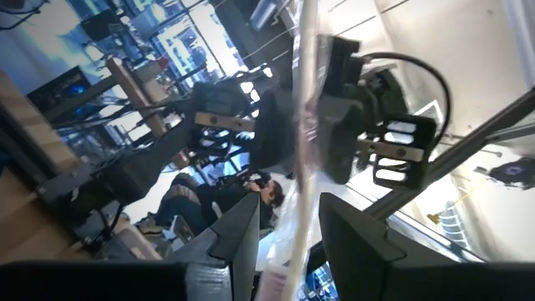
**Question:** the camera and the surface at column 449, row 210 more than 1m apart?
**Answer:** Yes

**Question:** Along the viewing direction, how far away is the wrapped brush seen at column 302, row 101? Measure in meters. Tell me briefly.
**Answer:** It's roughly 0.11m from the lens.

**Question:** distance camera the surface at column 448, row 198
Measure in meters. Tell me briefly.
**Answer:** Its depth is about 3.15m.

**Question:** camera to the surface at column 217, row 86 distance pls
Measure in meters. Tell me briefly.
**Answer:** Looks like 0.21m.

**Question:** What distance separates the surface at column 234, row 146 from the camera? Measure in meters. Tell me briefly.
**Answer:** Depth: 0.22m.

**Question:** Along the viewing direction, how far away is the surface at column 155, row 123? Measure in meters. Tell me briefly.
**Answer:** The camera is 1.66m from the surface at column 155, row 123.

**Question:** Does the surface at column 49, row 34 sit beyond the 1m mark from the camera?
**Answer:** Yes

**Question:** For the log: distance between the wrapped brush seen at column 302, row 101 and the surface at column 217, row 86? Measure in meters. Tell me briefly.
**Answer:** They're about 0.12m apart.

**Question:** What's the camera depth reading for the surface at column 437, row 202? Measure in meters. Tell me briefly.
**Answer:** Maybe 3.18m.

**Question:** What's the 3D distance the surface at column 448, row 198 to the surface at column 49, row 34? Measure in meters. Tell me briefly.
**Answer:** It's about 4.90m.

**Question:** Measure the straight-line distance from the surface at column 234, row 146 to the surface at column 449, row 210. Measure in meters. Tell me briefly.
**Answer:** Roughly 3.69m.

